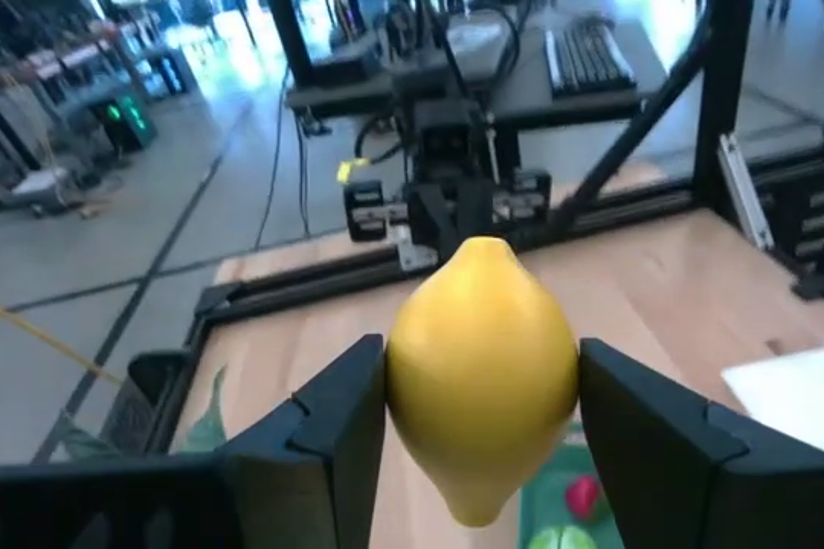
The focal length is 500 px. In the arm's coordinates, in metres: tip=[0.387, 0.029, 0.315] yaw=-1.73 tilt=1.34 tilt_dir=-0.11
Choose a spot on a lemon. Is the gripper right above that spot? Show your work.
Lemon: at (486, 371)
Going straight down, the gripper lands at: (494, 365)
Offset right in the picture ≈ -0.001 m
Offset up in the picture ≈ -0.015 m
Picture right, in the arm's axes = (cos(yaw), sin(yaw)) = (cos(-1.73), sin(-1.73)) = (-0.159, -0.987)
Picture up, in the arm's axes = (-sin(yaw), cos(yaw)) = (0.987, -0.159)
Move = offset right × picture right + offset up × picture up = -0.001 × (-0.159, -0.987) + (-0.015) × (0.987, -0.159) = (-0.015, 0.003) m
New position = tip + move = (0.387, 0.029) + (-0.015, 0.003) = (0.372, 0.032) m
Length of the move = √((-0.015)² + 0.003²) = 0.015 m
Lined up (within 0.02 m)? 0.015 < 0.02, so yes
